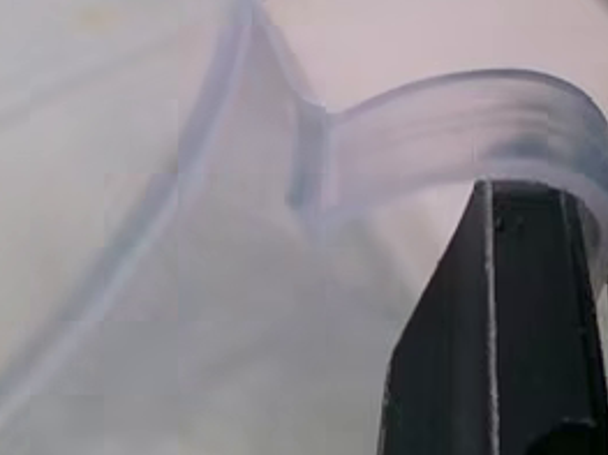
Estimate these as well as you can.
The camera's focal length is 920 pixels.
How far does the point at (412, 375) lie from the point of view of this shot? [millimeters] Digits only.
67
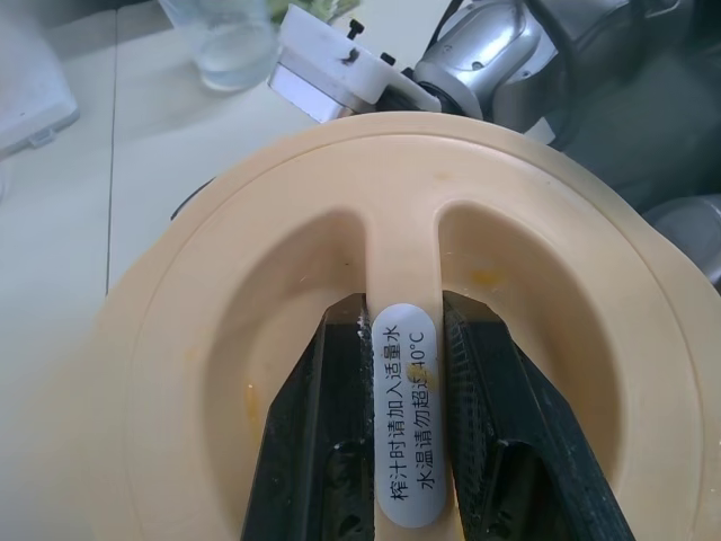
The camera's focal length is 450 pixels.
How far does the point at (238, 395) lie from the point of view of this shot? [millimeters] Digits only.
105
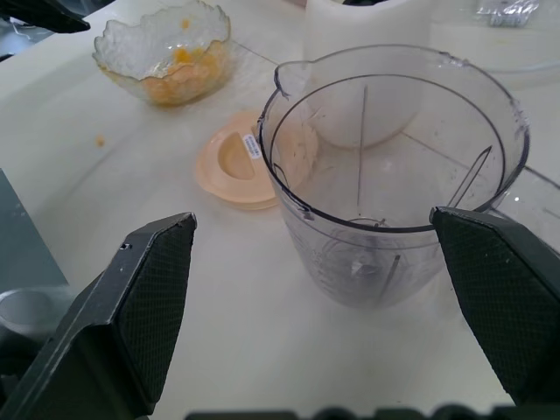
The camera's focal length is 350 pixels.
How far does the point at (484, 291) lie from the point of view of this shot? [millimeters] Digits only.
78
